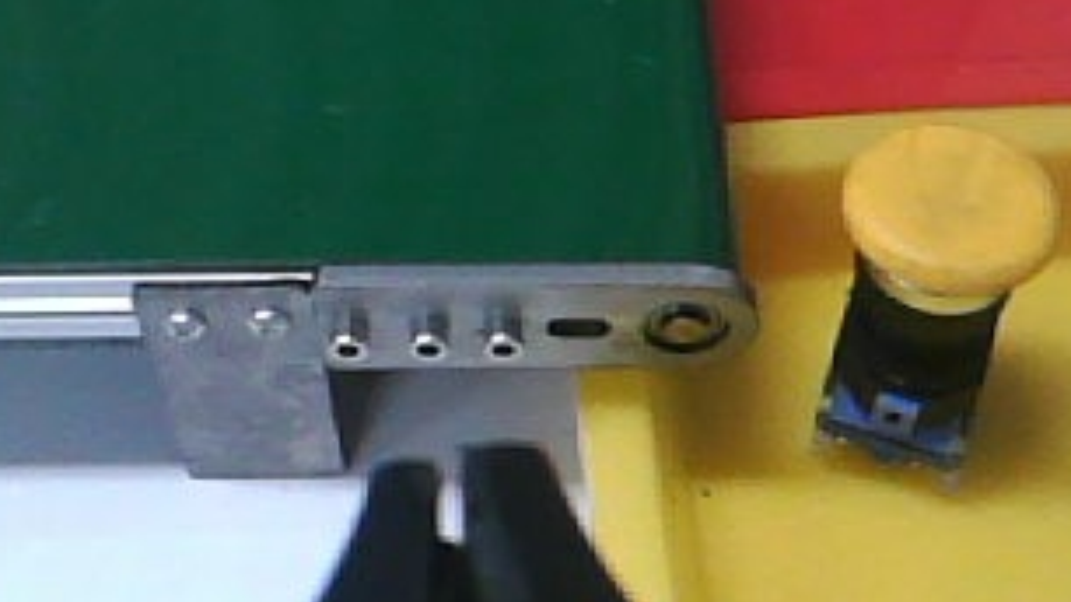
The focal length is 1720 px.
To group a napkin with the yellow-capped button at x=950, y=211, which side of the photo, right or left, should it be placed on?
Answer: right
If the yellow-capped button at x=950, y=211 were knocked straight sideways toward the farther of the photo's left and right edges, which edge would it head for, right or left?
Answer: left
